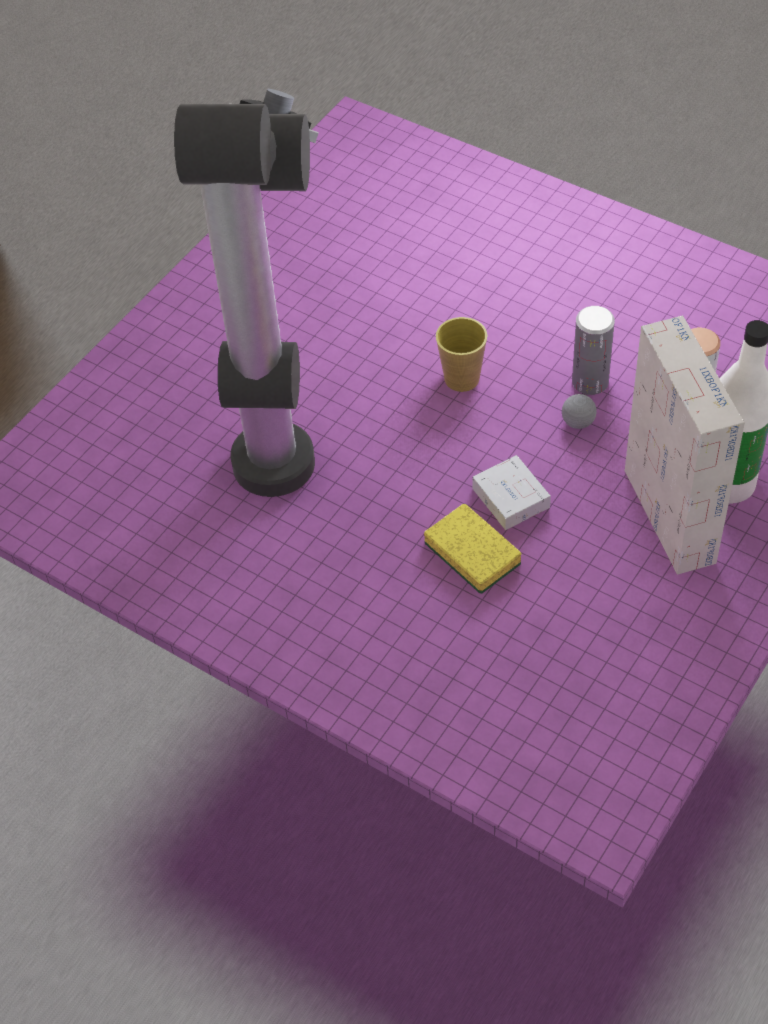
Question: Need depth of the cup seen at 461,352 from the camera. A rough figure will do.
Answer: It's about 8 ft away.

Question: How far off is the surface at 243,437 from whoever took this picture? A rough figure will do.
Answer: Close to 7 ft.

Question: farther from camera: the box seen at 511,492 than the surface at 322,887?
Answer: no

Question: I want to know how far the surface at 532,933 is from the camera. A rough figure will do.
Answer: That's 8 ft.

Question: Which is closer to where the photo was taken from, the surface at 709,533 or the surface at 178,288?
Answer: The surface at 709,533 is in front.

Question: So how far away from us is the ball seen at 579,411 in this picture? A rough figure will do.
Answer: That's 7 ft.

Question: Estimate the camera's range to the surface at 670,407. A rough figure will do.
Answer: That's 6 ft.

